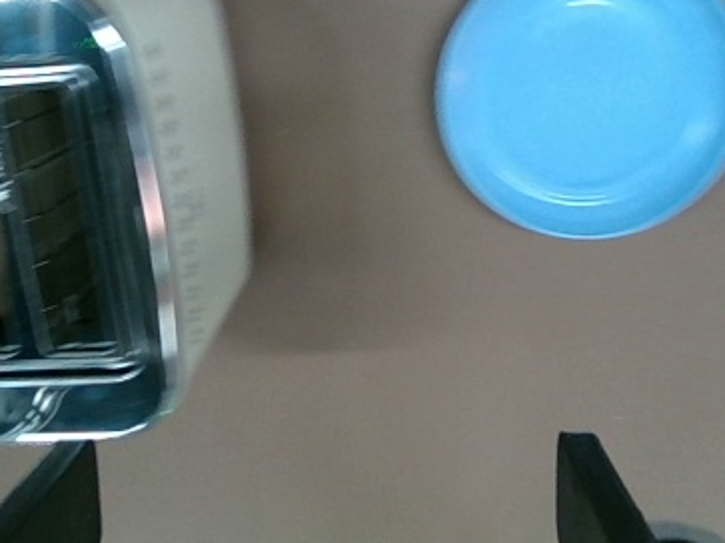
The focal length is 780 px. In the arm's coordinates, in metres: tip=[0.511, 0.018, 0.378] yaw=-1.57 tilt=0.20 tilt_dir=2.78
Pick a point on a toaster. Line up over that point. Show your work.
Toaster: at (84, 70)
Going straight down, the gripper lands at: (406, 96)
Error right in the image ≈ -0.141 m
Error up in the image ≈ 0.049 m
Image right, in the arm's axes = (cos(yaw), sin(yaw)) = (cos(-1.57), sin(-1.57)) = (0.001, -1.000)
Image up, in the arm's axes = (-sin(yaw), cos(yaw)) = (1.000, 0.001)
Move = error right × image right + error up × image up = -0.141 × (0.001, -1.000) + 0.049 × (1.000, 0.001) = (0.049, 0.141) m
Goal = tip + move = (0.511, 0.018) + (0.049, 0.141) = (0.560, 0.159) m
Distance to move = √(0.049² + 0.141²) = 0.149 m
Lined up to begin with (within 0.02 m)? 0.149 ≥ 0.02, so no
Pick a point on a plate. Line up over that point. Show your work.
Plate: at (596, 70)
Going straight down, the gripper lands at: (406, 96)
Error right in the image ≈ 0.127 m
Error up in the image ≈ 0.018 m
Image right, in the arm's axes = (cos(yaw), sin(yaw)) = (cos(-1.57), sin(-1.57)) = (0.001, -1.000)
Image up, in the arm's axes = (-sin(yaw), cos(yaw)) = (1.000, 0.001)
Move = error right × image right + error up × image up = 0.127 × (0.001, -1.000) + 0.018 × (1.000, 0.001) = (0.018, -0.127) m
Goal = tip + move = (0.511, 0.018) + (0.018, -0.127) = (0.529, -0.109) m
Distance to move = √(0.018² + (-0.127)²) = 0.128 m
Lined up to begin with (within 0.02 m)? 0.128 ≥ 0.02, so no
